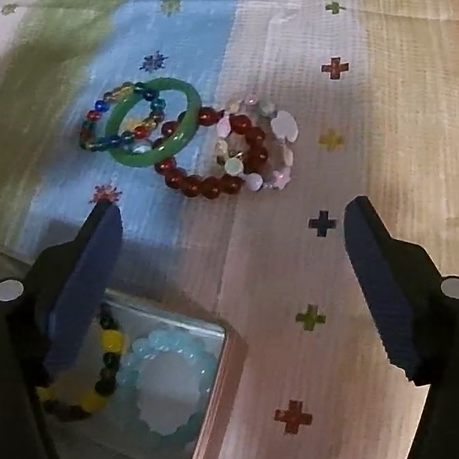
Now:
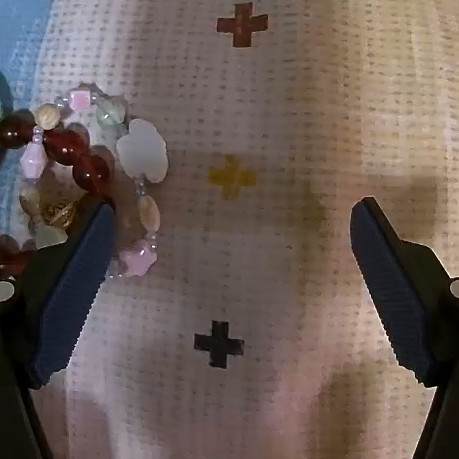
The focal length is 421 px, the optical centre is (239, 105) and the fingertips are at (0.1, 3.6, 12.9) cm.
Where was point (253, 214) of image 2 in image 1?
[342, 158]
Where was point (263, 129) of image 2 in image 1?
[347, 116]
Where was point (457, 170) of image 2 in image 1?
[452, 141]
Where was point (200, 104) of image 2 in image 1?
[314, 104]
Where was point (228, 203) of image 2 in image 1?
[329, 153]
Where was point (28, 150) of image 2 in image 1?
[221, 124]
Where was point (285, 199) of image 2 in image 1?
[358, 151]
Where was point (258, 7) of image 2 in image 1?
[343, 59]
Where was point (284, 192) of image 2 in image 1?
[358, 147]
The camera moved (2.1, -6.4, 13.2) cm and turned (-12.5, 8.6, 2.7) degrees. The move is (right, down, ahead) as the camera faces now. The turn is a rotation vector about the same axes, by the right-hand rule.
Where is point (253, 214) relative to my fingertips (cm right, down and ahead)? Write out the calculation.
Match in image 1: (342, 158)
Lens distortion: small
Without the rotation = (342, 158) rotated by (12.5, -8.6, -2.7) degrees = (277, 62)
Shift in y = 62 − 214 = -152 px
Pixels from centre = 62 − 105 = -43 px
Depth = (focal length × move down − pixels from centre × move ahead) / shift = (421 × (-6.4) − (-43) × 13.2) / (-152) = (-2694.4 − (-567.6)) / (-152) = -2126.8 / (-152) = 14.0 cm
Right of the camera = (x − centre x) × depth / focal length = (253 − 239) × 14.0 / 421 = 0.5 cm
Down from the camera = (y − centre y) × depth / focal length = (214 − 105) × 14.0 / 421 = 3.6 cm
Offset = (right, down, depth) − fingertips = (0.5, 3.6, 14.0) − (0.1, 3.6, 12.9) = (0.4, 0.0, 1.1) cm
Between the fingers? maybe
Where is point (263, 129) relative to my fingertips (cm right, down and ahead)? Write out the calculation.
Match in image 1: (347, 116)
Lens distortion: small
Without the rotation = (347, 116) rotated by (12.5, -8.6, -2.7) degrees = (281, 20)
Shift in y = 20 − 129 = -109 px
Pixels from centre = 20 − 105 = -85 px
Depth = (focal length × move down − pixels from centre × move ahead) / shift = (421 × (-6.4) − (-85) × 13.2) / (-109) = (-2694.4 − (-1122)) / (-109) = -1572.4 / (-109) = 14.4 cm
Right of the camera = (x − centre x) × depth / focal length = (263 − 239) × 14.4 / 421 = 0.8 cm
Down from the camera = (y − centre y) × depth / focal length = (129 − 105) × 14.4 / 421 = 0.8 cm
Offset = (right, down, depth) − fingertips = (0.8, 0.8, 14.4) − (0.1, 3.6, 12.9) = (0.7, -2.8, 1.5) cm
Between the fingers? no
